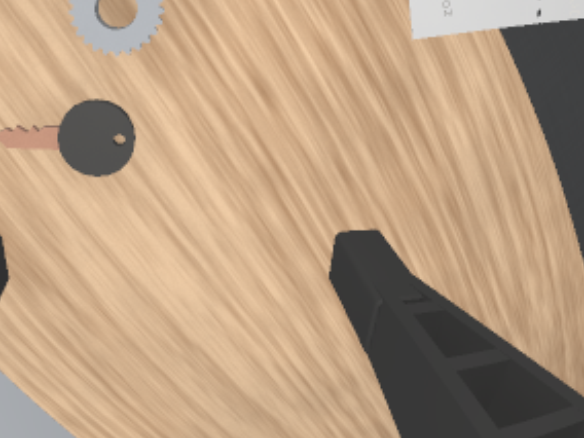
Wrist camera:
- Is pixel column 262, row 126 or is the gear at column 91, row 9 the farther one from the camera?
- Pixel column 262, row 126 is deeper.
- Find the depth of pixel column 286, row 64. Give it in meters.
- Roughly 0.16 m from the viewpoint.
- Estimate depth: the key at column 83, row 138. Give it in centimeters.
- The camera is 15 cm from the key at column 83, row 138.
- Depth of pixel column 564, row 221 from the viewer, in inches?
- 9 in or so.
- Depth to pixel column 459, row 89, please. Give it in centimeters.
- Depth: 18 cm.
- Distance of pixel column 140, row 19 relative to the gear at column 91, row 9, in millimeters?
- They're about 15 mm apart.
